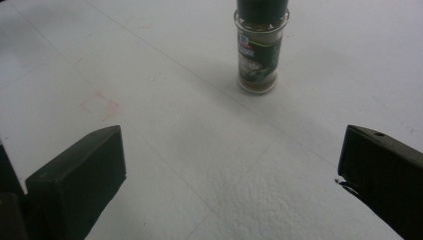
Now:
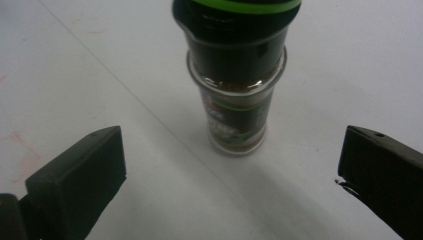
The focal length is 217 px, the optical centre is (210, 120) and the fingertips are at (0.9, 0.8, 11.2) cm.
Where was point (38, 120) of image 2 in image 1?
[112, 83]
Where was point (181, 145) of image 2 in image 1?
[218, 92]
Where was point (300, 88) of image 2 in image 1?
[299, 54]
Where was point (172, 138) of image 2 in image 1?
[211, 88]
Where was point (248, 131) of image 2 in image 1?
[268, 67]
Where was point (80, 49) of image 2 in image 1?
[134, 38]
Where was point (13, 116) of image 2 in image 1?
[93, 82]
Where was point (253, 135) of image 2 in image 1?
[270, 73]
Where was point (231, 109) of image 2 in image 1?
[259, 45]
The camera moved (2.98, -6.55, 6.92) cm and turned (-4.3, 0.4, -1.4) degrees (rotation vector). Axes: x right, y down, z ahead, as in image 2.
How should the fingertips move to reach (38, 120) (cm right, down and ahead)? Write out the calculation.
Same point in image 1: (112, 83)
Lens distortion: small
Without the rotation = (112, 83) rotated by (4.3, -0.4, 1.4) degrees = (110, 63)
Parallax in x = 110 − 38 = 72 px
Pixels from centre = 110 − 210 = -100 px
Depth = (focal length × move right − pixels from centre × move ahead) / parallax = (217 × 2.98 − (-100) × 6.92) / 72 = (646.66 − (-692)) / 72 = 1338.66 / 72 = 18.6 cm
Right of the camera ≈ -14.9 cm
Down from the camera ≈ 0.0 cm
Offset = (right, down, depth) − fingertips = (-14.9, 0.0, 18.6) − (0.9, 0.8, 11.2) = (-15.8, -0.8, 7.4) cm
Between the fingers? no
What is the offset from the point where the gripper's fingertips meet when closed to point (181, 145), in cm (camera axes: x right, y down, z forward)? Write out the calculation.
Same point in image 1: (218, 92)
Lens distortion: small
Without the rotation = (218, 92) rotated by (4.3, -0.4, 1.4) degrees = (217, 75)
Parallax in y = 75 − 145 = -70 px
Pixels from centre = 75 − 120 = -45 px
Depth = (focal length × move down − pixels from centre × move ahead) / parallax = (217 × (-6.55) − (-45) × 6.92) / (-70) = (-1421.35 − (-311.4)) / (-70) = -1109.95 / (-70) = 15.9 cm
Right of the camera = (x − centre x) × depth / focal length = (181 − 210) × 15.9 / 217 = -2.1 cm
Down from the camera = (y − centre y) × depth / focal length = (145 − 120) × 15.9 / 217 = 1.8 cm
Offset = (right, down, depth) − fingertips = (-2.1, 1.8, 15.9) − (0.9, 0.8, 11.2) = (-3.0, 1.0, 4.7) cm
Between the fingers? no
